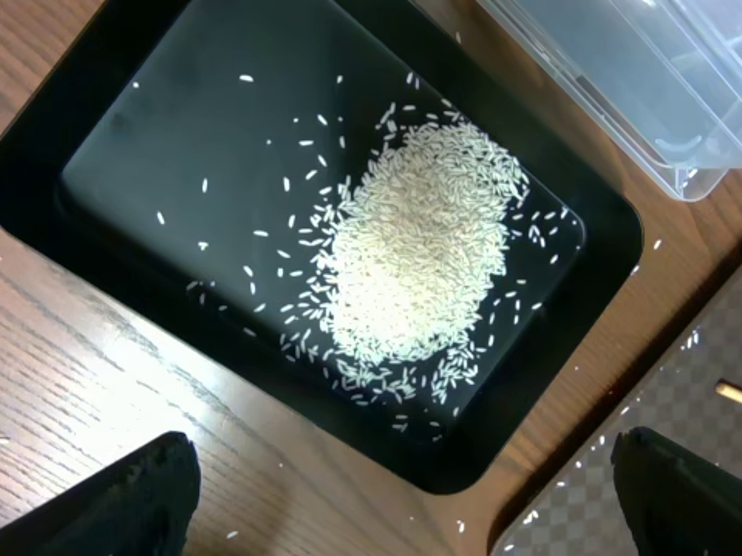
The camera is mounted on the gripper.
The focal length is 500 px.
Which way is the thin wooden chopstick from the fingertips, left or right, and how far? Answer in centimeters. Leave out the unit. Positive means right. +23
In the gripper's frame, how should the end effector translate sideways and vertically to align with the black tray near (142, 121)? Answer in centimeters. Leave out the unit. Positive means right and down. (-13, -3)
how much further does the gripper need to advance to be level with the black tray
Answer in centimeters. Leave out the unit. 18
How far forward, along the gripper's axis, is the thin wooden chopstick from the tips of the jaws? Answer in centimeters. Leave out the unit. 20
